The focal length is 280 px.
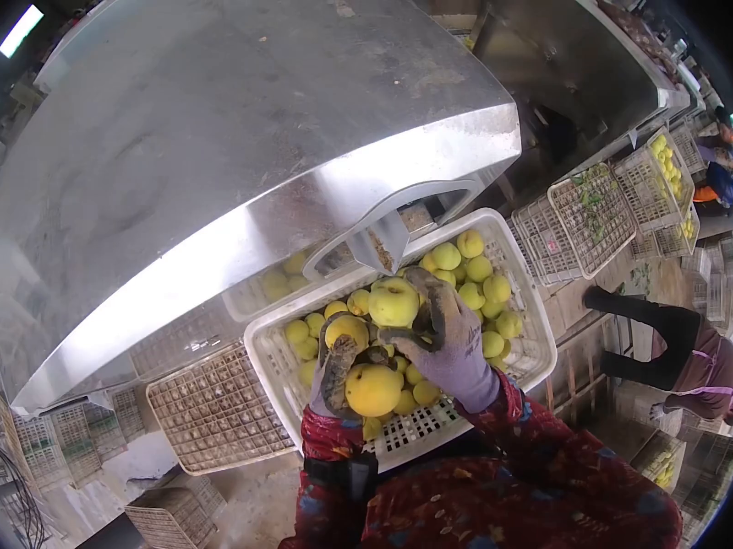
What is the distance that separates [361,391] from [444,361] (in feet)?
0.32

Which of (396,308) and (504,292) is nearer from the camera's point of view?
(396,308)

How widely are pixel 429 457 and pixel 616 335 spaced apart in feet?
5.64

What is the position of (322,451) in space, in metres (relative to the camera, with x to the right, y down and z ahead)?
(-0.050, 0.214, 0.289)

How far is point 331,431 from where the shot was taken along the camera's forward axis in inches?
11.67

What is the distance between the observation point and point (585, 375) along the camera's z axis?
1255mm

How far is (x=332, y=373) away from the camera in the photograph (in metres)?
0.29

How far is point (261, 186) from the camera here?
0.521ft

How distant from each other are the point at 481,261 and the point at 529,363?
24.9cm

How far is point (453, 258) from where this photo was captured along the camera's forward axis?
1.887ft

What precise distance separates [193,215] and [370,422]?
0.54 m

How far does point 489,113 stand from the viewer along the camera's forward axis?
179 millimetres

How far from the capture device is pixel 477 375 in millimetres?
279

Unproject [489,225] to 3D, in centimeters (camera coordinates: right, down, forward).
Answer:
(24.6, -9.8, 52.1)

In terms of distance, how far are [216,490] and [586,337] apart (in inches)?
105.41

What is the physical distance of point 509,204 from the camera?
1.08m

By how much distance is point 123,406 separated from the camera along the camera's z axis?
138.8cm

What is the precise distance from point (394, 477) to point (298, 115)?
59.4cm

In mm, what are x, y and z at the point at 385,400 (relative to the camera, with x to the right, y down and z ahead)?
(22, 138, 290)
